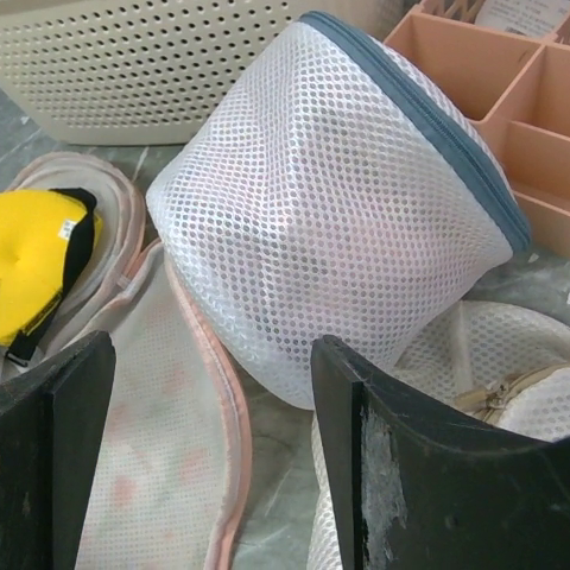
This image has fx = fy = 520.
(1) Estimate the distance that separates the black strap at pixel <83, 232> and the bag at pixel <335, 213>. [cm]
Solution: approx 23.5 cm
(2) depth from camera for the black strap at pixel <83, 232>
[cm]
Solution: It's roughly 39.2 cm from the lens.
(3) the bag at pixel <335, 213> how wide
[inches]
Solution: The bag at pixel <335, 213>: about 5.3 in.
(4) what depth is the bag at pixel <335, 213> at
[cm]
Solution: 21.7 cm, roughly.
